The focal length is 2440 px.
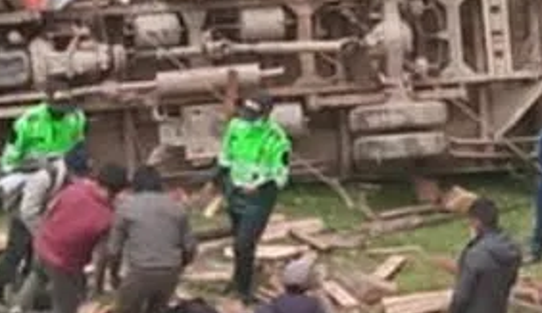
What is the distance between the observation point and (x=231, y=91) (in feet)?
74.1

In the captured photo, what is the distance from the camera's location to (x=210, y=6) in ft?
75.5

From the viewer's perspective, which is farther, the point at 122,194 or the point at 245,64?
the point at 245,64

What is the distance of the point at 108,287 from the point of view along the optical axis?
1930 cm

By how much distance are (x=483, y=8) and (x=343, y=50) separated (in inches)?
59.7

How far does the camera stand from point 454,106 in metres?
23.6

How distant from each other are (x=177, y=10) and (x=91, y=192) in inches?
210

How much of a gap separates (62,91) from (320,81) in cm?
252

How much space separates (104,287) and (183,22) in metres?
4.54

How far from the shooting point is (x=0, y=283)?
63.7 feet

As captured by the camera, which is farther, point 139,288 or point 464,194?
point 464,194

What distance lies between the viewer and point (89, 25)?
2291 cm

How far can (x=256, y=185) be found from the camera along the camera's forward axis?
19459mm

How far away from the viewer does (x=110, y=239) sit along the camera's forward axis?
17.6m

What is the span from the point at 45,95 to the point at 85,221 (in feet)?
16.0

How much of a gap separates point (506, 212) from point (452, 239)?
1.23m

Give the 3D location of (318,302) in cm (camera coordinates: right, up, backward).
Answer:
(30, -92, -1536)

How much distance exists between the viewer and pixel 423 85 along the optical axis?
23428mm

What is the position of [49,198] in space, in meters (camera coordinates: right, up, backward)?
(-1.73, -0.33, -19.01)

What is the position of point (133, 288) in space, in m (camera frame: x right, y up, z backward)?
(-0.99, -0.95, -17.51)

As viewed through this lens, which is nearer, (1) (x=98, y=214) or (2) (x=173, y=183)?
(1) (x=98, y=214)
